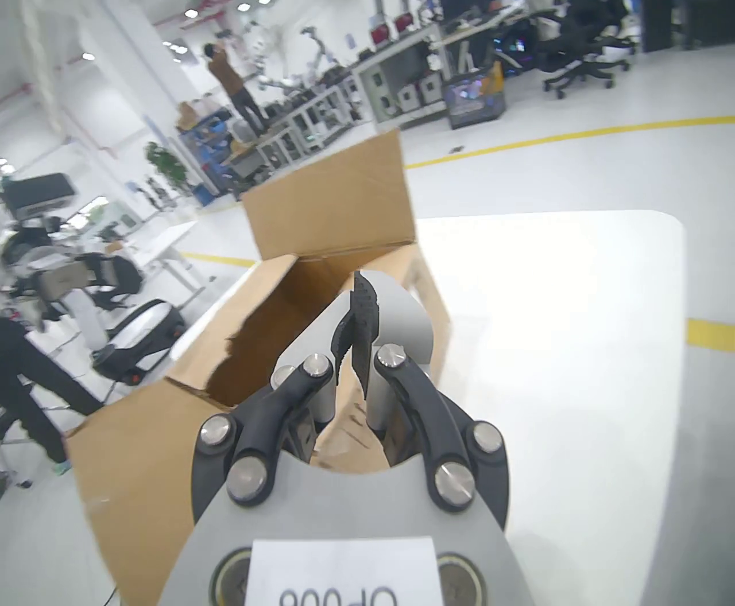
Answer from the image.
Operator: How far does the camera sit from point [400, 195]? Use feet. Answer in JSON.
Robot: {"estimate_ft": 1.0}
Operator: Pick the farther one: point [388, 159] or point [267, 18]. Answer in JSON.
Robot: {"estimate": "point [267, 18]"}
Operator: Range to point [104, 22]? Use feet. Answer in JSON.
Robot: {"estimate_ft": 12.9}
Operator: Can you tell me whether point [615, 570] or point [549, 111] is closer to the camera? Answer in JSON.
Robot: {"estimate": "point [615, 570]"}
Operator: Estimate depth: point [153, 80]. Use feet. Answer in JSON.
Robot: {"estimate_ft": 15.6}
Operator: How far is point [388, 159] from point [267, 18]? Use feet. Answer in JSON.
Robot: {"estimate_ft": 23.6}
